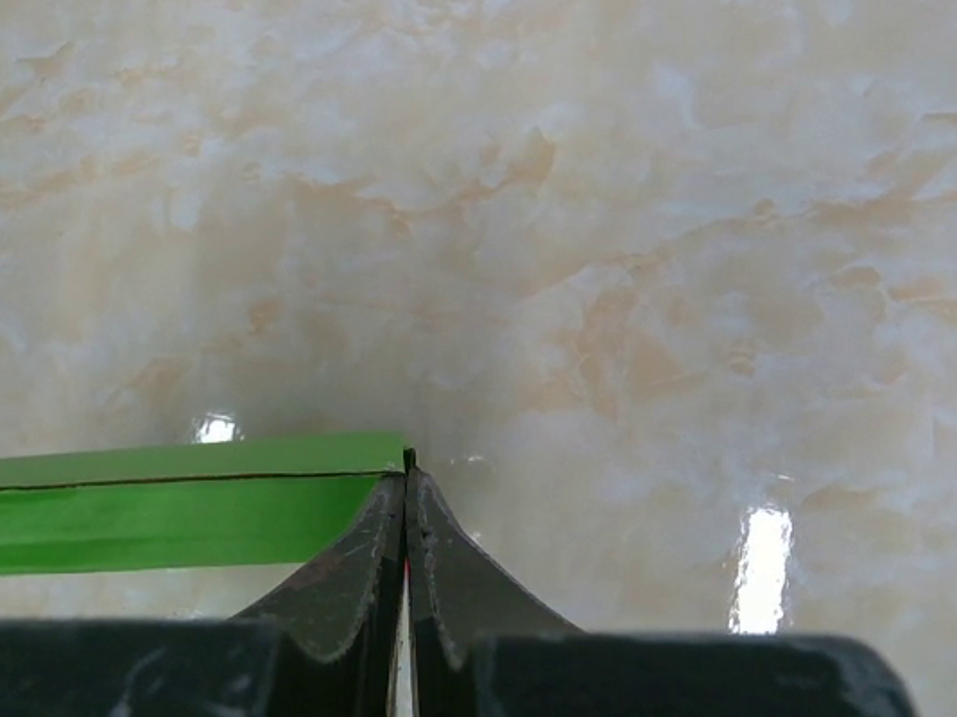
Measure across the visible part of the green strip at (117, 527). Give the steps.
True size ≈ 1.9 cm
Edges: (115, 486), (119, 569)
Apparent size = sqrt((119 - 115)^2 + (569 - 486)^2) = 83 px
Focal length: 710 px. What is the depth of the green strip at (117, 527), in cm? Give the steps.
Depth = focal length * true size / apparent size = 710 * 1.9 / 83 = 16.3 cm
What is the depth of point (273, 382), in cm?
25.5
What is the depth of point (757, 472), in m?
0.218
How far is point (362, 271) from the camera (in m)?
0.255
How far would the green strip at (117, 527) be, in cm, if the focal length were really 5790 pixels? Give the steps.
Depth = focal length * true size / apparent size = 5790 * 1.9 / 83 = 132.5 cm
